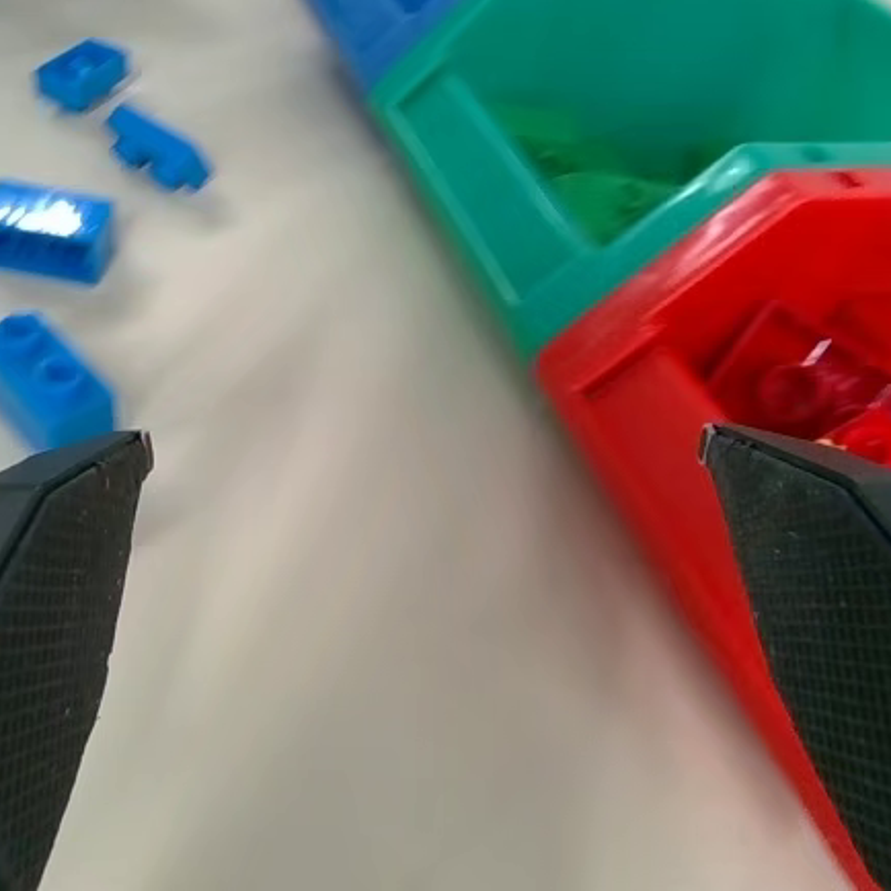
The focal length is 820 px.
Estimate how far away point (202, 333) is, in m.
0.215
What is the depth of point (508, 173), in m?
0.218
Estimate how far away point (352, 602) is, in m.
0.169
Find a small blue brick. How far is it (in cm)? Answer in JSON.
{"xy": [37, 378], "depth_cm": 17.4}
